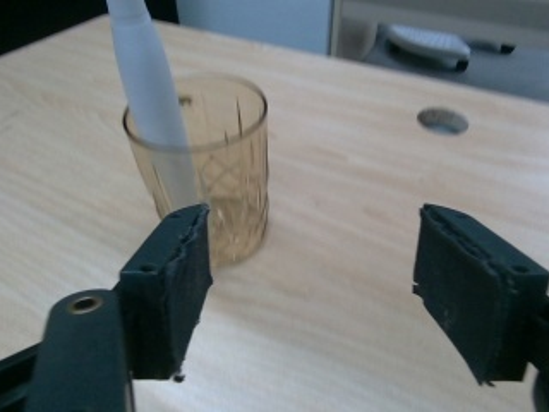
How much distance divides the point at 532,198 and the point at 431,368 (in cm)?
17.6

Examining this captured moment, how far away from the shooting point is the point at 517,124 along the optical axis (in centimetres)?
36.2

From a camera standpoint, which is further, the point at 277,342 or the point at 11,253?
the point at 11,253

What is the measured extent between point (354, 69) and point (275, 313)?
0.338 m

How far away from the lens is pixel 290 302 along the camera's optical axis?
0.229m

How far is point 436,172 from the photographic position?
0.313m

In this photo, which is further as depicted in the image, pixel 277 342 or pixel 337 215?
pixel 337 215

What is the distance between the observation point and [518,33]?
113.8cm

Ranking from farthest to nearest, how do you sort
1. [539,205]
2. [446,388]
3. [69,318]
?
1. [539,205]
2. [446,388]
3. [69,318]

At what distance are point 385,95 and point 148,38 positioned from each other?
30.1 cm

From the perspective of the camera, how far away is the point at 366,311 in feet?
0.735

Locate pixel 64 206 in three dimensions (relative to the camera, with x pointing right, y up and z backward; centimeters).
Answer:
(-16.4, -0.1, -29.3)

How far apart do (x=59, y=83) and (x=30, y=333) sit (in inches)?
12.95

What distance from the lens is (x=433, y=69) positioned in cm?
172.9

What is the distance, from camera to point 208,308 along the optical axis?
0.747 ft

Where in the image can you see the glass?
(213, 163)

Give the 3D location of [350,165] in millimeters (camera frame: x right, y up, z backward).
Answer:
(66, 35, -321)

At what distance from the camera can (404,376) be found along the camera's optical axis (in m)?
0.196

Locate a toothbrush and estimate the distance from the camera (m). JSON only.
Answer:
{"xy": [150, 95], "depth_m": 0.176}
